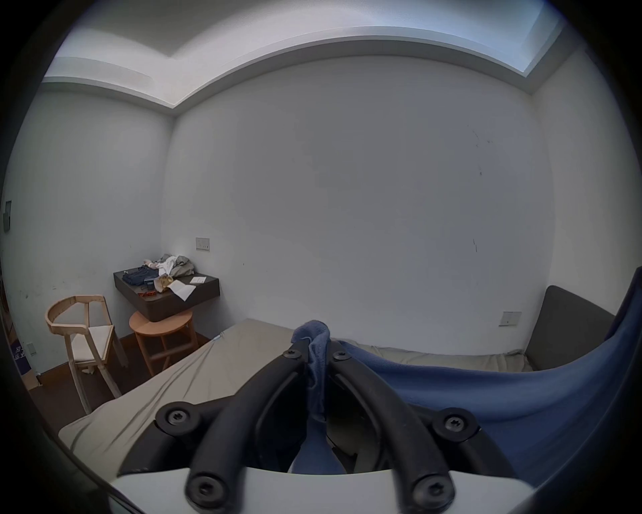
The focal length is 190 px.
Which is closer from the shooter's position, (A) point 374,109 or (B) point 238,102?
(A) point 374,109

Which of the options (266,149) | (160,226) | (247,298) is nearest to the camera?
(266,149)

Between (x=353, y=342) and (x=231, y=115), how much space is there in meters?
1.83

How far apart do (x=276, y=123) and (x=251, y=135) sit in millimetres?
200

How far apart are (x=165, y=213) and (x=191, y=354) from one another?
1.48 metres

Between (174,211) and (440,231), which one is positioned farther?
(174,211)

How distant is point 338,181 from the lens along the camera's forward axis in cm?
95.6

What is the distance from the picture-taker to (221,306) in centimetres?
134.4

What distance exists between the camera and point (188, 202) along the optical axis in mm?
1330

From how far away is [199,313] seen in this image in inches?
57.60

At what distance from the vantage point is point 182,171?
132.2 cm

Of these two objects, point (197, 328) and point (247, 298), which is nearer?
point (247, 298)

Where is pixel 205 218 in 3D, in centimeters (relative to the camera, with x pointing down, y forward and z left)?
(-30.8, 127.7, 89.3)

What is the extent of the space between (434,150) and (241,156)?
3.892 ft

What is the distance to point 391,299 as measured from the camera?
956 millimetres

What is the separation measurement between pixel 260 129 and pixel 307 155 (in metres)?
0.43

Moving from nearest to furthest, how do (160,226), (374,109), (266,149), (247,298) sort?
(374,109) → (266,149) → (247,298) → (160,226)

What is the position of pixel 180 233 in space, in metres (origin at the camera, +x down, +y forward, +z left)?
(-0.218, 1.407, 1.265)

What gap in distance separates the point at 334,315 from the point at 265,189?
86.4cm

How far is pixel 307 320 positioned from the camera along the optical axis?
3.687 ft

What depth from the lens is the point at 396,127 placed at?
0.82m

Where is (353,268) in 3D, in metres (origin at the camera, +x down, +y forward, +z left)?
(0.056, 0.997, -0.173)

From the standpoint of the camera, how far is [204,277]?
128.3 cm
